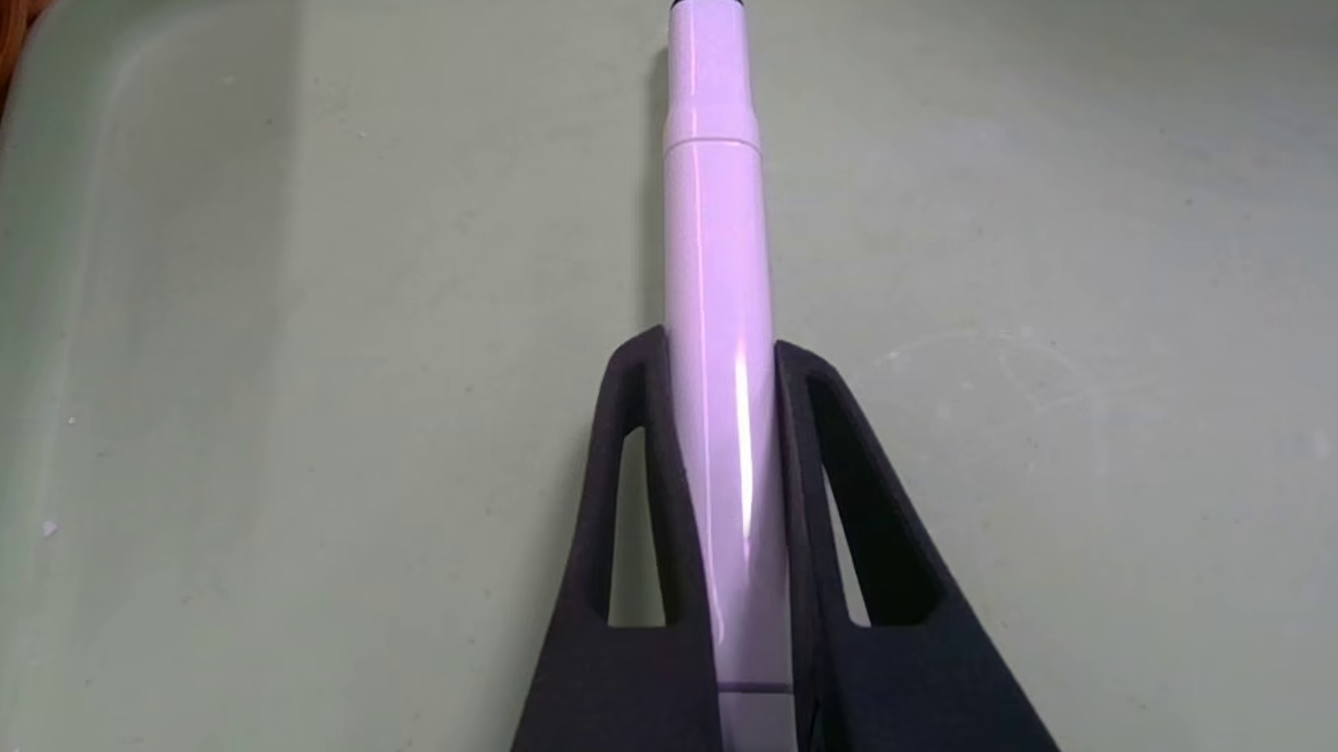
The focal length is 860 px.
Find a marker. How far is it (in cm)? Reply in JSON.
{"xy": [713, 150], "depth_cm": 13.2}
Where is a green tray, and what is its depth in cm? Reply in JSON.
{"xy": [1139, 130], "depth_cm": 15.4}
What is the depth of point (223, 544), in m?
0.12
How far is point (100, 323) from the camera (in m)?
0.14
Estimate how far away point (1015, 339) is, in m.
0.14
